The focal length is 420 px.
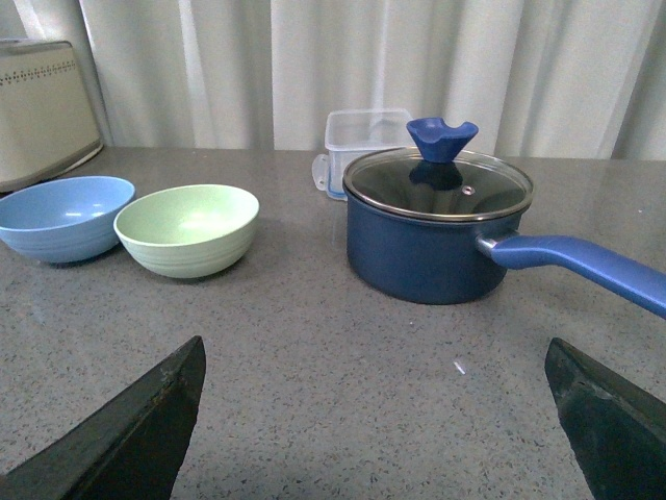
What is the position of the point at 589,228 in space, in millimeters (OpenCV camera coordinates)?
(308, -32, 494)

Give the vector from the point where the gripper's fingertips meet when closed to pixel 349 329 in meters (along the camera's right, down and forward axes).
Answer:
(0.005, 0.037, 0.231)

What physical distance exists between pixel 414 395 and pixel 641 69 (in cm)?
70.0

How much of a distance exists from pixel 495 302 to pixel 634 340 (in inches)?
4.14

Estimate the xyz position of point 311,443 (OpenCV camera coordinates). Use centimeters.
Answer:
(-1.3, 11.2, 24.5)

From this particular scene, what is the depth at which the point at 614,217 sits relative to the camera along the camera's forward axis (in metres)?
0.518

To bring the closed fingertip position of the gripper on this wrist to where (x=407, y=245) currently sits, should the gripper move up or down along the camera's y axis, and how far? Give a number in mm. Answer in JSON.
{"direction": "up", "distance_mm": 30}

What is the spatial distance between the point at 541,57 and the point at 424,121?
0.426 metres

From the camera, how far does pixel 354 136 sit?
0.713 meters

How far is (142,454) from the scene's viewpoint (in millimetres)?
73

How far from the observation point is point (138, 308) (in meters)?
0.355

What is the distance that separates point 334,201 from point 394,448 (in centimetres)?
36.1

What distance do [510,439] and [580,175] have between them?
1.753 ft

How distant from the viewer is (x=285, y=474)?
23.0 centimetres

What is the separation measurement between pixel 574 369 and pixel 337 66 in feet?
2.258

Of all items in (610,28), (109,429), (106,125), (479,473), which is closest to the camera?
(109,429)

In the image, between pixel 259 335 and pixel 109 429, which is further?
pixel 259 335

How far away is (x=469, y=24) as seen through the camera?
24.47 inches

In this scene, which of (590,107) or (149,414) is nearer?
(149,414)

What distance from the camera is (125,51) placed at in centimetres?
66.7

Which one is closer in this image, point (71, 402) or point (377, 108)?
point (71, 402)

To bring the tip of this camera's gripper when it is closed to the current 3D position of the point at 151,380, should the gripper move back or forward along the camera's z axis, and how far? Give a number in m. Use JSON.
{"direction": "back", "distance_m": 0.019}

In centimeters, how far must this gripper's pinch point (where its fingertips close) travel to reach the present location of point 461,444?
18.3

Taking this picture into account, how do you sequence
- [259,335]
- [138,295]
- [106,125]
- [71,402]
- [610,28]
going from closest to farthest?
[71,402], [259,335], [138,295], [610,28], [106,125]

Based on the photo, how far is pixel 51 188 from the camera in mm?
457

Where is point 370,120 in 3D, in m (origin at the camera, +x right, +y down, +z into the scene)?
(0.064, -0.230, 0.707)

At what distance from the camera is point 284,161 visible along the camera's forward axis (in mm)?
685
